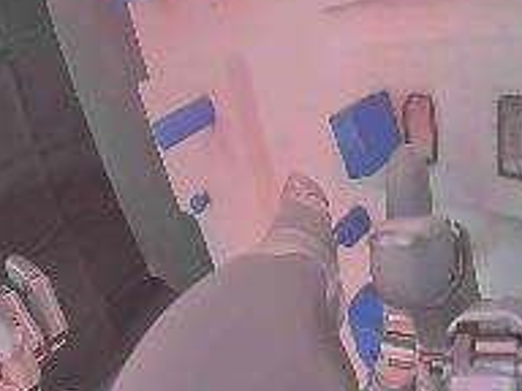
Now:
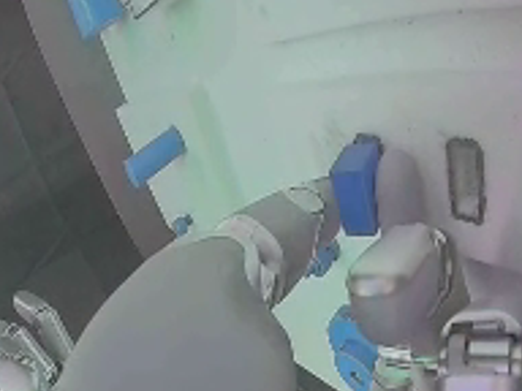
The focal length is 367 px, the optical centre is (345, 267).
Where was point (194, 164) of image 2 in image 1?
[222, 135]
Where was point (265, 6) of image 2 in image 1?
out of view
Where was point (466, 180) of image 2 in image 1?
[514, 136]
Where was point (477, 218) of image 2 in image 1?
[521, 174]
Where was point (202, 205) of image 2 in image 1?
[223, 179]
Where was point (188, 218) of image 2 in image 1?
[206, 196]
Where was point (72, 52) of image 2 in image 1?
[91, 30]
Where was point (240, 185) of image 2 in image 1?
[270, 159]
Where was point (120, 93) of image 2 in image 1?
[143, 69]
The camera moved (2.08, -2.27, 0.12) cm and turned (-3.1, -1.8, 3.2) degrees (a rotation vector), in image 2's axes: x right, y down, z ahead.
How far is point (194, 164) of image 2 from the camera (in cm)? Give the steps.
In image 1: (222, 135)
Lens distortion: too large to triangulate
Depth ≈ 22.0 cm
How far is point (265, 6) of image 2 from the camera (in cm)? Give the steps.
In image 1: out of view, so can't triangulate
Depth ≈ 12.2 cm
